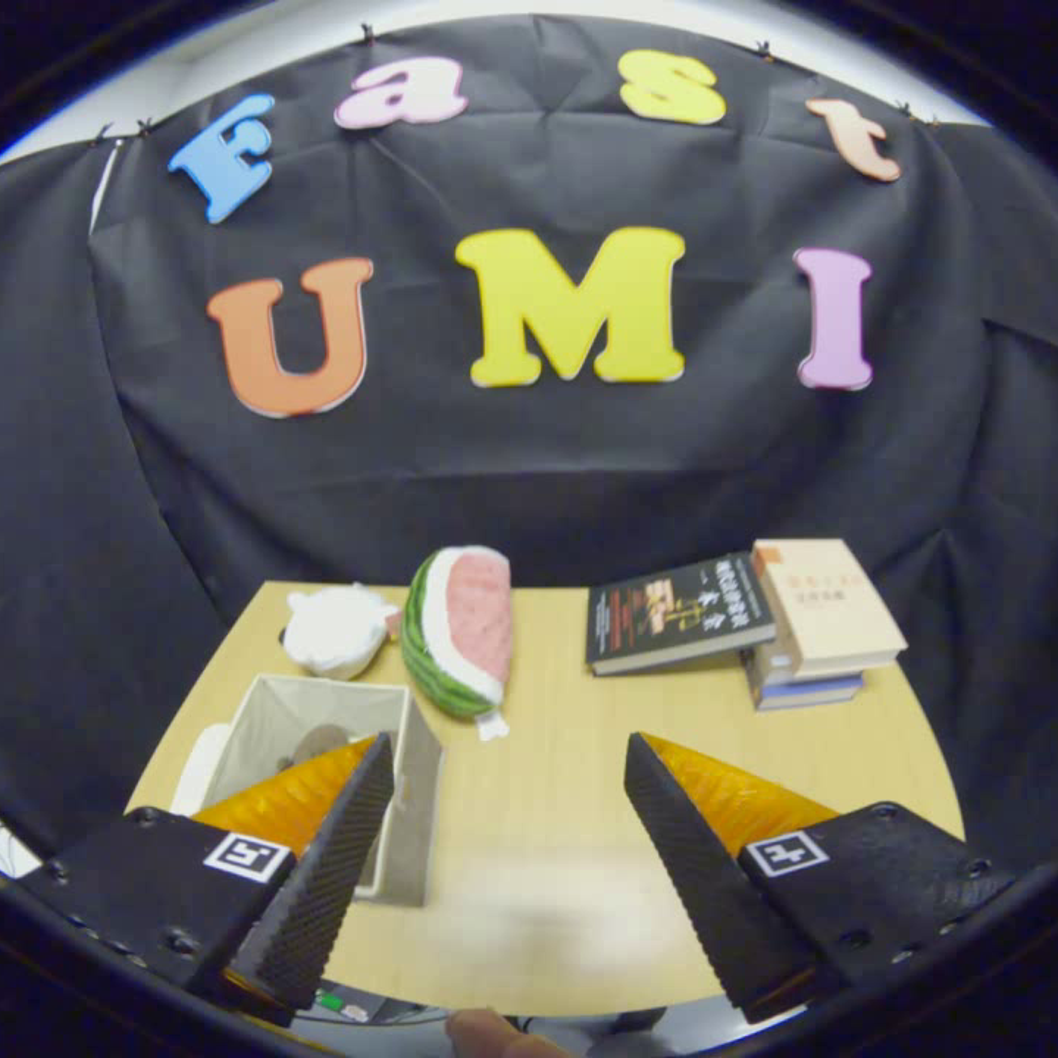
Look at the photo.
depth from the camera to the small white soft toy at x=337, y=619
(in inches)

around 25.6 inches

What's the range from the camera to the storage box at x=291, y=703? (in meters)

around 0.489 meters

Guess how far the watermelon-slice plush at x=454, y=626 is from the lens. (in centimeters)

around 59.5 centimeters

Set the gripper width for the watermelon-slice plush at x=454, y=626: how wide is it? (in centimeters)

around 14.9 centimeters

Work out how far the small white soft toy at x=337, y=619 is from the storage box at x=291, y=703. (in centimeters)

around 18.6 centimeters

